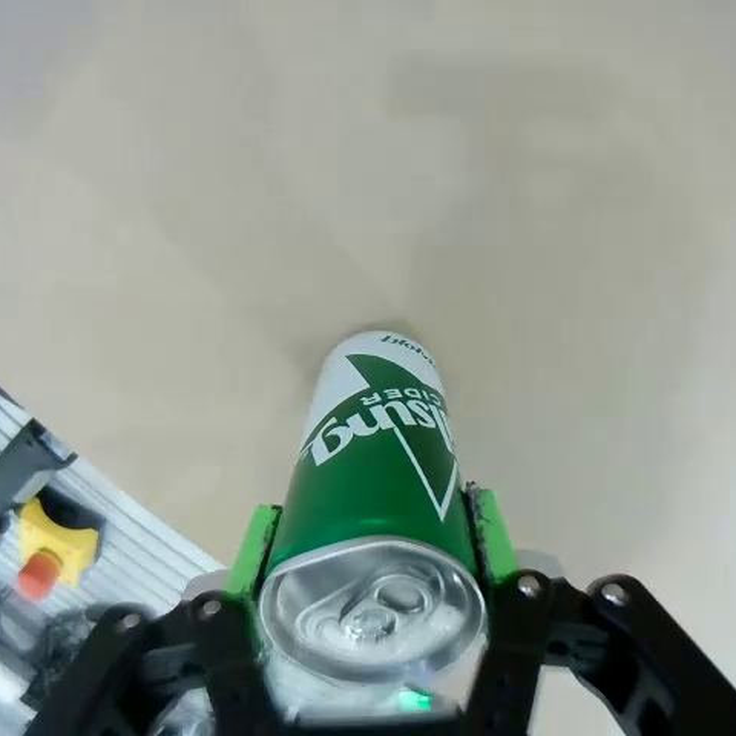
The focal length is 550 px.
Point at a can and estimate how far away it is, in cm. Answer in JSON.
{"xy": [371, 597], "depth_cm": 10.8}
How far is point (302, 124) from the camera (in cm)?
20.2
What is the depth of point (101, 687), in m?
0.076
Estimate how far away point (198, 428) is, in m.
0.272
